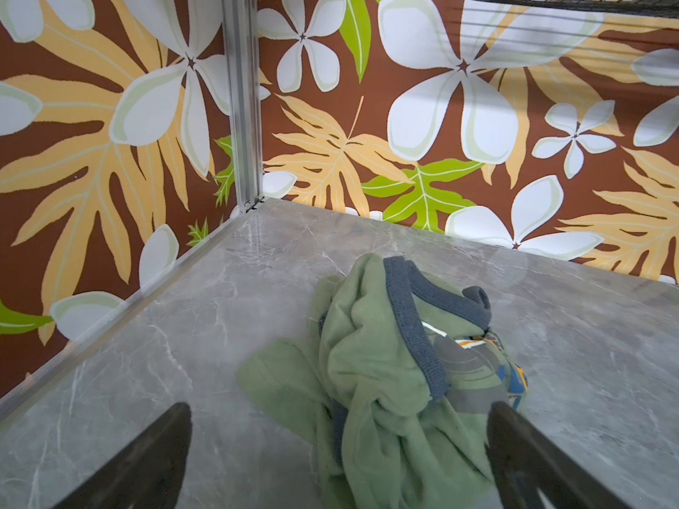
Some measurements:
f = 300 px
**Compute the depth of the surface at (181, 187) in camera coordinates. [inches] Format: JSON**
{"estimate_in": 16}

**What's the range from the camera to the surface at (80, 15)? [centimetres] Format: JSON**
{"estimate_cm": 25}

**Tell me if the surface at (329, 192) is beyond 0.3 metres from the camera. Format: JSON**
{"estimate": true}

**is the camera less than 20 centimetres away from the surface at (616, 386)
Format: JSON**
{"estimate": false}

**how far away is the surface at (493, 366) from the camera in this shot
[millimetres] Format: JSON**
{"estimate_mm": 190}

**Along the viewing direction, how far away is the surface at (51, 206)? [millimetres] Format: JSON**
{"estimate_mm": 261}

